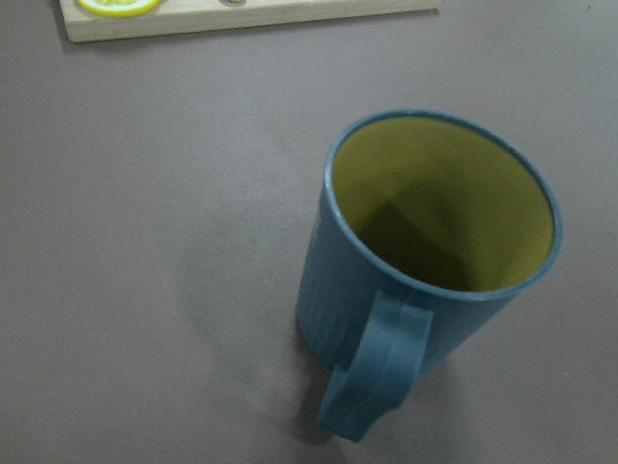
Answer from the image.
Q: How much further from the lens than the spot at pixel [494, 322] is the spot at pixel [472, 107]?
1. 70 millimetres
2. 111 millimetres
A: 2
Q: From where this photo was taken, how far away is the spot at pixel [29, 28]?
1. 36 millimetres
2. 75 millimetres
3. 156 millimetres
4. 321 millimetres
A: 4
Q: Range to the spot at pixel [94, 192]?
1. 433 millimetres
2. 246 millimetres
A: 2
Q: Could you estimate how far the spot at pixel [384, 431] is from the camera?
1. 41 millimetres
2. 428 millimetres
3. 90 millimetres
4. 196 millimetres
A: 4
